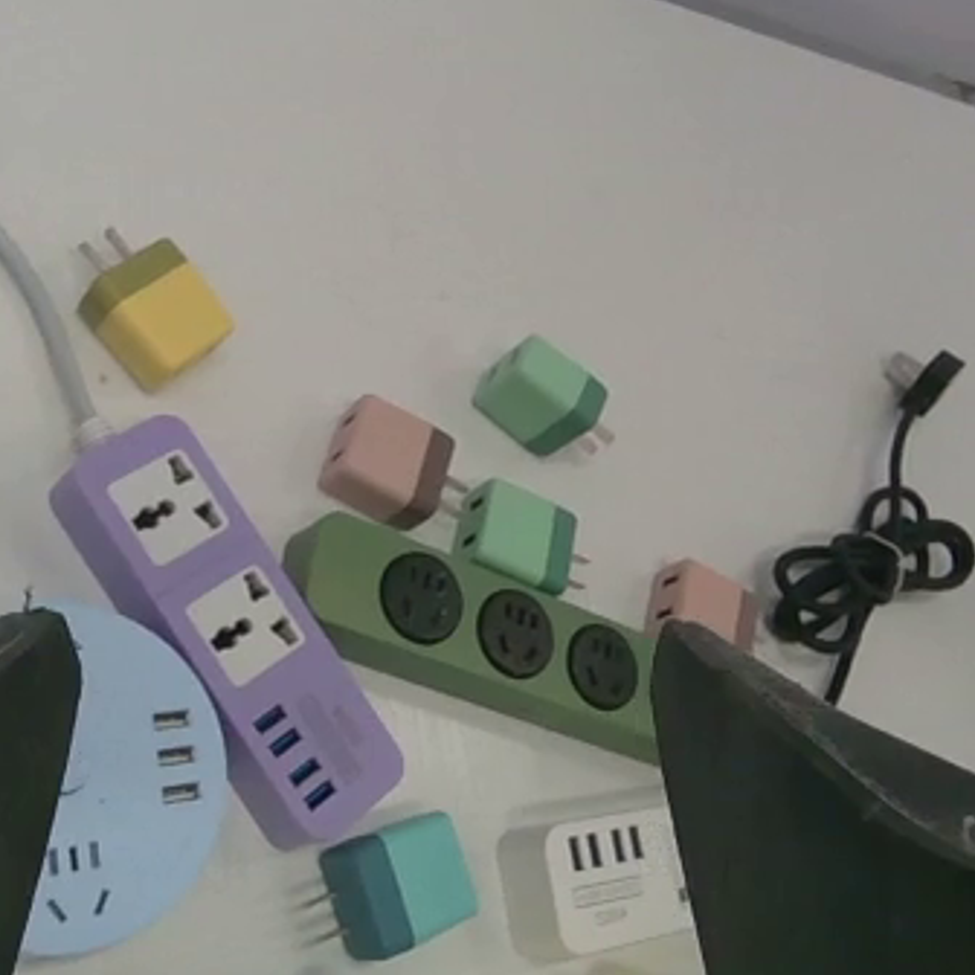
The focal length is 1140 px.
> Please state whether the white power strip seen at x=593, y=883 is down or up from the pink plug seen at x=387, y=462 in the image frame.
down
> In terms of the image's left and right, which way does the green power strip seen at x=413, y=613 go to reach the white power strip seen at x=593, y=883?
right
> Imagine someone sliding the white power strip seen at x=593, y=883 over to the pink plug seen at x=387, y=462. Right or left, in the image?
left
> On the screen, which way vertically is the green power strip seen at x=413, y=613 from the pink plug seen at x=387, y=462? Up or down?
down
